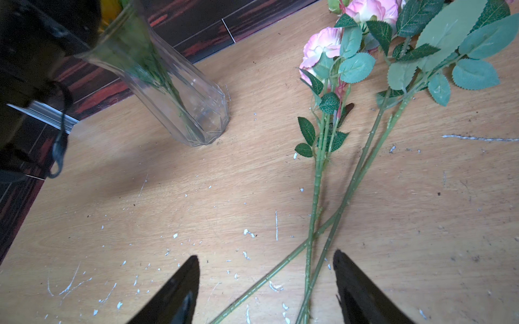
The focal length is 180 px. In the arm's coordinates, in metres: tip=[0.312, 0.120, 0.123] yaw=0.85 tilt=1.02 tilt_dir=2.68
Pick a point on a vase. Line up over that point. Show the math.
Vase: at (184, 99)
Spot straight below the gripper: (305, 266)
Error right in the picture ≈ -0.140 m
Error up in the picture ≈ 0.199 m
Picture right, in the arm's axes = (cos(yaw), sin(yaw)) = (cos(0.85), sin(0.85)) = (0.660, 0.751)
Picture up, in the arm's axes = (-sin(yaw), cos(yaw)) = (-0.751, 0.660)
Move = error right * picture right + error up * picture up = -0.140 * (0.660, 0.751) + 0.199 * (-0.751, 0.660) = (-0.242, 0.026) m
Goal = tip + move = (0.312, 0.120) + (-0.242, 0.026) = (0.070, 0.146) m
Length of the move = sqrt((-0.242)^2 + 0.026^2) = 0.243 m
Lined up to begin with (within 0.02 m)? 0.243 >= 0.02, so no
